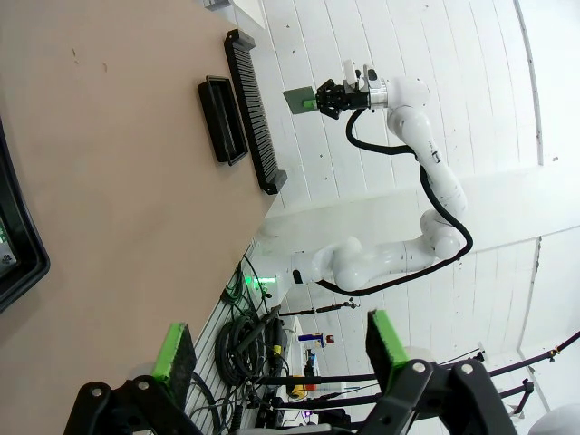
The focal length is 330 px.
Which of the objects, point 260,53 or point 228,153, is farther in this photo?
point 260,53

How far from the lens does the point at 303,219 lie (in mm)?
2231

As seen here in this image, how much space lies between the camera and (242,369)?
0.841m

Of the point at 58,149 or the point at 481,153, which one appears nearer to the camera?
the point at 58,149

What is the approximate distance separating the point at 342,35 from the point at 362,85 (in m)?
1.308

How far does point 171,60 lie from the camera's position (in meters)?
0.509

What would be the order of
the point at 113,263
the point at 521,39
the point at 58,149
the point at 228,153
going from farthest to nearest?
1. the point at 521,39
2. the point at 228,153
3. the point at 113,263
4. the point at 58,149

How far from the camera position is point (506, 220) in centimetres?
200.7

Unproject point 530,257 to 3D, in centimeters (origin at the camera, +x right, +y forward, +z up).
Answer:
(197.5, 214.7, -29.7)

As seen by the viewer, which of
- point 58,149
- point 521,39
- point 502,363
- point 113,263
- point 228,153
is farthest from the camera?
point 502,363

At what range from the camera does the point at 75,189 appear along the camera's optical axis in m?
0.283

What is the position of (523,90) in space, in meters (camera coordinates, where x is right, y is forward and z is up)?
(1.646, 1.742, 0.920)

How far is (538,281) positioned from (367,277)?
2.286m

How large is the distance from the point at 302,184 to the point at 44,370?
2055 mm

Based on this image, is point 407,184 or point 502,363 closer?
point 407,184

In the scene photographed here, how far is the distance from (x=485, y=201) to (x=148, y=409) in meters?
2.382

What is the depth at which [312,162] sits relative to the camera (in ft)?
6.997

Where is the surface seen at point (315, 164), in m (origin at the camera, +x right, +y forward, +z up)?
(0.180, 2.133, 0.375)

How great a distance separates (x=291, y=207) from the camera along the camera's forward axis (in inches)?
89.65

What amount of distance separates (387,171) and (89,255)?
6.613ft

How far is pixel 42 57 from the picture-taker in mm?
233

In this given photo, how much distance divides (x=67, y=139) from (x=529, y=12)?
2.652m

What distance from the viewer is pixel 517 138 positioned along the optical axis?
1.880 m
